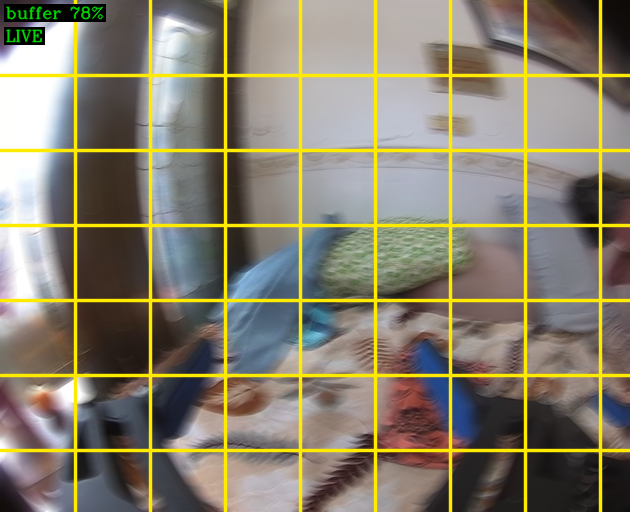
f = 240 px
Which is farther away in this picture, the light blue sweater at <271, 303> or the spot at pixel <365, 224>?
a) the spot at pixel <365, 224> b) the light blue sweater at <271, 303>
a)
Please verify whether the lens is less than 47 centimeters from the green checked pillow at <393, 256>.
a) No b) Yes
a)
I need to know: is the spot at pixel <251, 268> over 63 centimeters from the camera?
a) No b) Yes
b)
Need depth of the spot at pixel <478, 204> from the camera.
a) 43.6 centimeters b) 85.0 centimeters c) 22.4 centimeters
b)
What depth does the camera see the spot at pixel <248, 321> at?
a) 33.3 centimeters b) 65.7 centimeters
b)
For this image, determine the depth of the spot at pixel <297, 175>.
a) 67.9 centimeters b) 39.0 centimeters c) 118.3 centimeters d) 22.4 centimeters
c)
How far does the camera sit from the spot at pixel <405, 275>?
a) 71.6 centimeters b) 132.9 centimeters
a)
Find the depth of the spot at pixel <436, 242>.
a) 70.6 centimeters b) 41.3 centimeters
a)
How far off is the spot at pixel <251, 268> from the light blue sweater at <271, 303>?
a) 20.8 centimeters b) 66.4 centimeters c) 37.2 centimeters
a)
